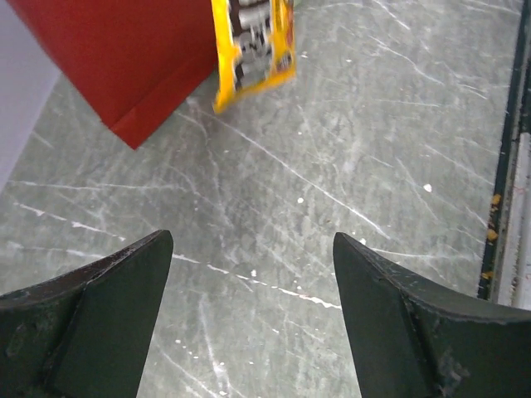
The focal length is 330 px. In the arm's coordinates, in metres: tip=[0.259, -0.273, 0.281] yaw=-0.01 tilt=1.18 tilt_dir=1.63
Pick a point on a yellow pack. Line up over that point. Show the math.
Yellow pack: pixel (255, 41)
Where the gripper would land: (308, 280)
Offset right in the picture ~ -0.006 m
Offset up in the picture ~ 0.112 m
Picture right, in the arm's axes = (cos(yaw), sin(yaw)) = (cos(-0.01), sin(-0.01)) = (1.000, -0.010)
Picture up, in the arm's axes = (-sin(yaw), cos(yaw)) = (0.010, 1.000)
Move = offset right * picture right + offset up * picture up = -0.006 * (1.000, -0.010) + 0.112 * (0.010, 1.000) = (-0.005, 0.112) m
Goal = tip + move = (0.259, -0.273) + (-0.005, 0.112) = (0.254, -0.161) m
Length of the move = sqrt((-0.005)**2 + 0.112**2) = 0.112 m
Lined up before moving (within 0.02 m)? 0.112 >= 0.02, so no
